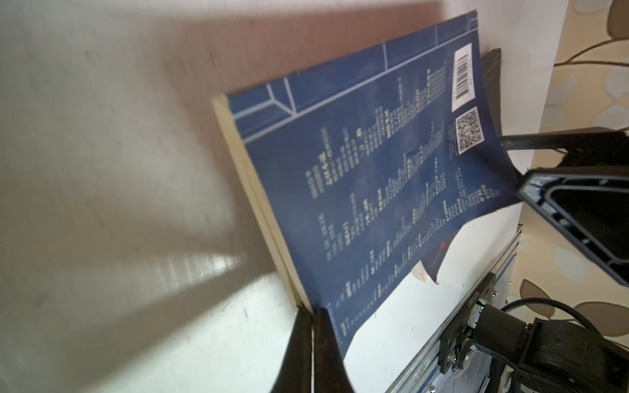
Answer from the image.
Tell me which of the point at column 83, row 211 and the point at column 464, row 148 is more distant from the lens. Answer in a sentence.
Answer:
Of the pair the point at column 83, row 211 and the point at column 464, row 148, the one farther out is the point at column 464, row 148.
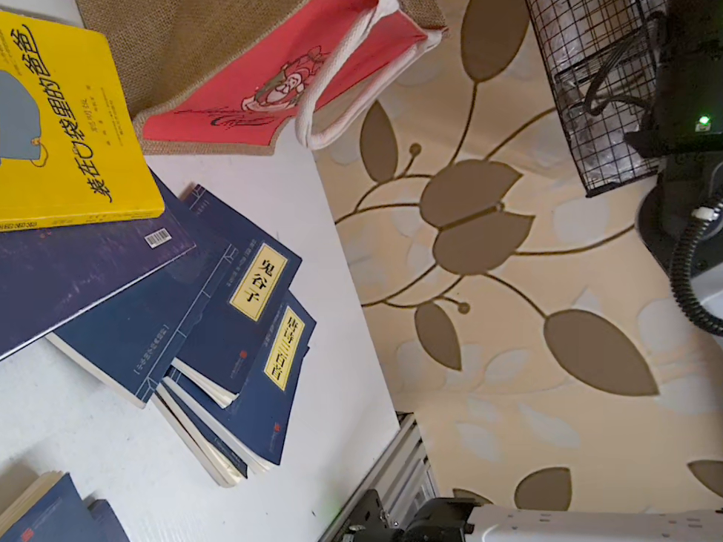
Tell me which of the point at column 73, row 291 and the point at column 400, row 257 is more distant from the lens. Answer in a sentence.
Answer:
Of the pair the point at column 73, row 291 and the point at column 400, row 257, the one farther out is the point at column 400, row 257.
